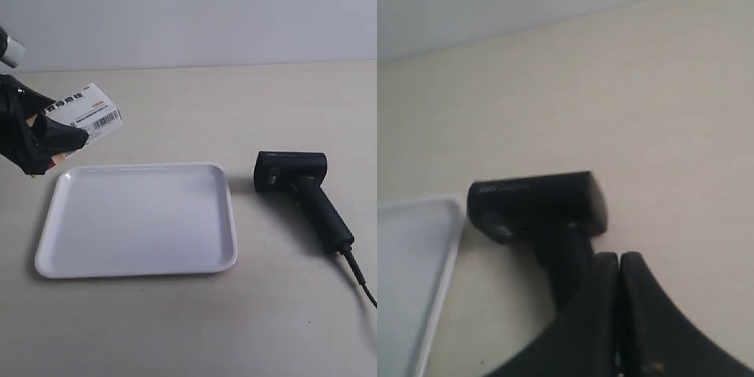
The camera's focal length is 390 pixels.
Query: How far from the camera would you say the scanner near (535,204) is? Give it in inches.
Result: 11.1 inches
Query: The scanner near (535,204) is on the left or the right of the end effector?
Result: left
